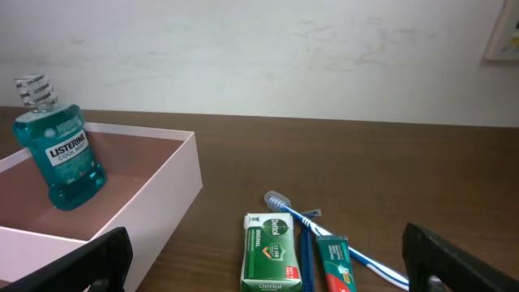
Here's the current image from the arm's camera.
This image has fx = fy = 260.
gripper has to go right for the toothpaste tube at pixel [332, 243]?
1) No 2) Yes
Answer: 2
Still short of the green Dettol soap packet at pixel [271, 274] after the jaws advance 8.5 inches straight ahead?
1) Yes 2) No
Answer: 2
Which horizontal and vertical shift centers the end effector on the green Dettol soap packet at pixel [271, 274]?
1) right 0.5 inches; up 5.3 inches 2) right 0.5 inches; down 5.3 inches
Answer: 2
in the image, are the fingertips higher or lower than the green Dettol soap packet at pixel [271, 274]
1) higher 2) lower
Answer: 1
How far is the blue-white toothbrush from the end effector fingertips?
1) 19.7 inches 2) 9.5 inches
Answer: 2
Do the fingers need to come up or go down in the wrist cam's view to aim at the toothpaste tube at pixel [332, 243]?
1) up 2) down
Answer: 2
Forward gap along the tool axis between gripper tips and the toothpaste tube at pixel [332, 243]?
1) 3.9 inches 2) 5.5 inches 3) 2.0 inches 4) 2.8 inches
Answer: 2
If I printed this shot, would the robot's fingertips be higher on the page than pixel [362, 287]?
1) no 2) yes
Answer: 2
